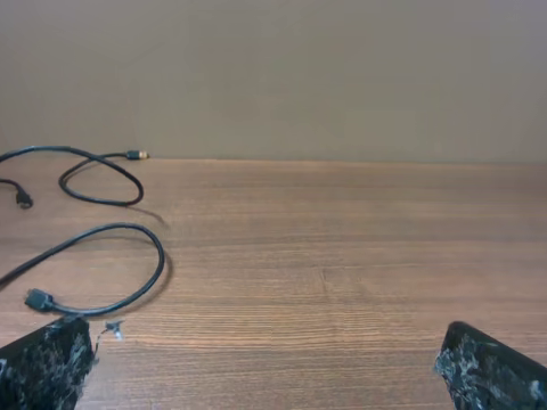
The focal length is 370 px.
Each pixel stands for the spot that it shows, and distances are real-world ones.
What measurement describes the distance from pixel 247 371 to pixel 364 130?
452mm

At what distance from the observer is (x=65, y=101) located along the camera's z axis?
567mm

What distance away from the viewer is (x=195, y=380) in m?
0.269

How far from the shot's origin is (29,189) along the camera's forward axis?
505 mm

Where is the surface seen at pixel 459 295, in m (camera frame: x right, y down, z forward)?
(0.182, 0.088, 0.359)

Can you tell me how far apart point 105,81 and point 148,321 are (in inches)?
15.81

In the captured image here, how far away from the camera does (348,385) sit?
27.2 cm

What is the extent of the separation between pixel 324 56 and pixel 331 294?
36.7cm

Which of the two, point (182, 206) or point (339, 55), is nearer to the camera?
point (182, 206)

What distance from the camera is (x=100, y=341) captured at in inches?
11.63

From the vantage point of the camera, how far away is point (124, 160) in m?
0.604

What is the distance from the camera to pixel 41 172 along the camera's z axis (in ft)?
1.807

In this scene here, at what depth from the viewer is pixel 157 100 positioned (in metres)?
0.573

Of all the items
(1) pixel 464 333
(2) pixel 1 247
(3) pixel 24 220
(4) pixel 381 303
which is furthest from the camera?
(3) pixel 24 220

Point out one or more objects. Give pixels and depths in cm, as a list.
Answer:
- plug (40, 301): 32.2 cm

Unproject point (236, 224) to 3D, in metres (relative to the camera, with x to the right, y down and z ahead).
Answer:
(-0.045, 0.024, 0.450)

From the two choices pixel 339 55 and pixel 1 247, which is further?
pixel 339 55

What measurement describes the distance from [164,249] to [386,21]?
442 mm
